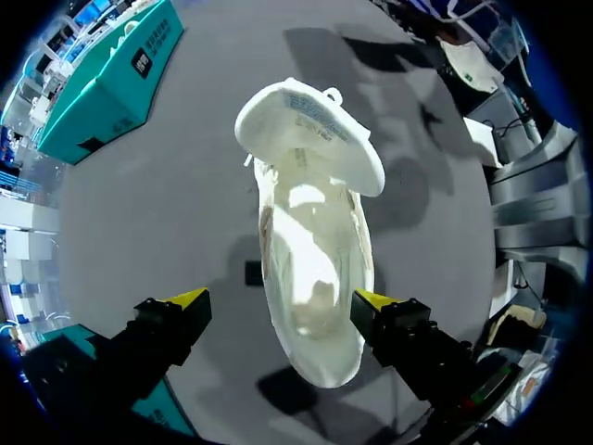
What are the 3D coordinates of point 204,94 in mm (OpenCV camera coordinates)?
(-137, -204, 242)

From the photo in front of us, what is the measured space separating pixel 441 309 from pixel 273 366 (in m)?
0.251

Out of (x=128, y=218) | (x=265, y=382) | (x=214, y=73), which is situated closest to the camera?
(x=265, y=382)

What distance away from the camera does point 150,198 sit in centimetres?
22.6

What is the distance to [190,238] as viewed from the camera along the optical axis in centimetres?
22.0

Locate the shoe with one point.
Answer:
(310,288)

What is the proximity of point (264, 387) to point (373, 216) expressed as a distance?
0.273 metres

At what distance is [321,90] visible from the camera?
0.240 metres

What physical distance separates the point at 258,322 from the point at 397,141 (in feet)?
0.981

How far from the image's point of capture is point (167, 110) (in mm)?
241

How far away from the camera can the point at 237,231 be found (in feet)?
0.723

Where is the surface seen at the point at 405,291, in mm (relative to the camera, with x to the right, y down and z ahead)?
(148, 89, 209)

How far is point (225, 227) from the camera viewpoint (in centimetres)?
22.1

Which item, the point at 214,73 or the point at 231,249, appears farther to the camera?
the point at 214,73

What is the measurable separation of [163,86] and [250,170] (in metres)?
0.277

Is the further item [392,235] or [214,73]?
[214,73]

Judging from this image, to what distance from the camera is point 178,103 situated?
0.242 metres

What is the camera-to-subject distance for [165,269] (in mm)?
216
